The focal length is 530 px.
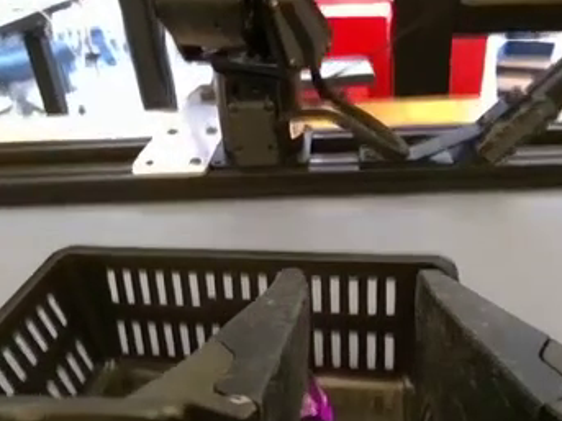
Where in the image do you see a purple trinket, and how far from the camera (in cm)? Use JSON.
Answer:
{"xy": [318, 405], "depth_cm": 19.3}

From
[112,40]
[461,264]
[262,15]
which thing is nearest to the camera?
[461,264]

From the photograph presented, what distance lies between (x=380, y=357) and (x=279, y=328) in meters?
0.13

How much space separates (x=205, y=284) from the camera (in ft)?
0.67

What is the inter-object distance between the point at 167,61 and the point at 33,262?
177.8 cm

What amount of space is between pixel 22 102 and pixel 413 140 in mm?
2733

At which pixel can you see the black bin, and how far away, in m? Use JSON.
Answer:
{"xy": [182, 302], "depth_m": 0.210}

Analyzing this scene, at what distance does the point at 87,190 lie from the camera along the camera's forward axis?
35.1cm

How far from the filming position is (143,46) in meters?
1.89

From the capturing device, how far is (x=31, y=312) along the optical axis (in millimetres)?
191

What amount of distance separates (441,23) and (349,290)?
0.55 metres

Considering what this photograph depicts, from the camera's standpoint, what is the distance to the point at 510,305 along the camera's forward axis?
234 mm

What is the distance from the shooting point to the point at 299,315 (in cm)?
8.5

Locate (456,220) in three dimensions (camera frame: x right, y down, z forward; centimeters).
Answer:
(9.9, 0.6, 29.7)

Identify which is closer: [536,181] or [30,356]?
[30,356]

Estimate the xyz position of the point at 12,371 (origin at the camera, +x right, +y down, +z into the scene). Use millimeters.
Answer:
(-89, 53, 178)

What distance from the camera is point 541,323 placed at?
0.22 m

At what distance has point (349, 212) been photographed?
315 millimetres

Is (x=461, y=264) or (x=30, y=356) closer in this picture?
(x=30, y=356)
